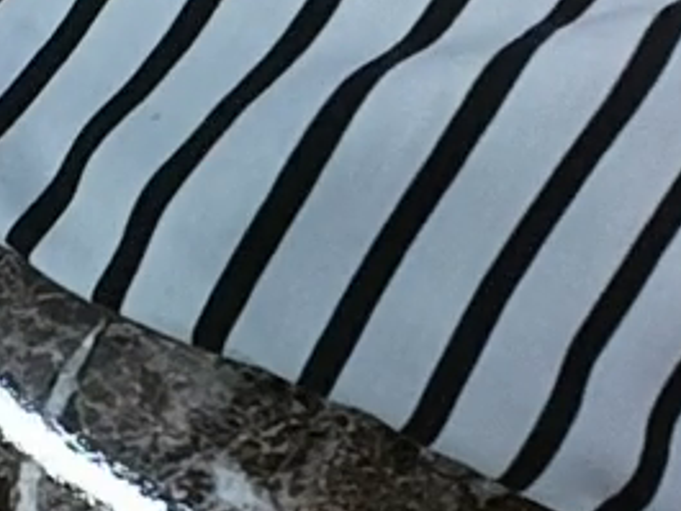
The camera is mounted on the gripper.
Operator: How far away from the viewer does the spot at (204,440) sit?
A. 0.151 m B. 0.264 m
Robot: A.
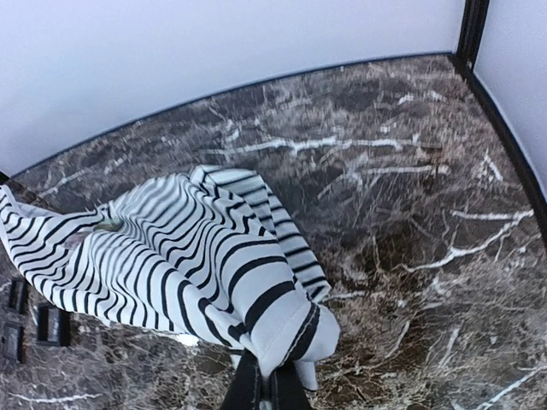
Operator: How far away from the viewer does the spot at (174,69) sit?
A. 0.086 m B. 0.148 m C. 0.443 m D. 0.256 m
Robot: C.
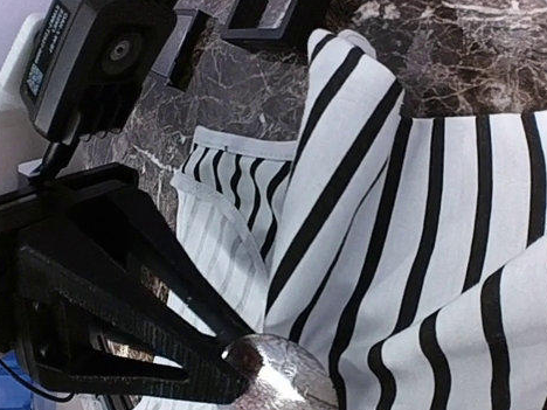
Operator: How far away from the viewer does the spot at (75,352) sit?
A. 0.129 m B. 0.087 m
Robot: A.
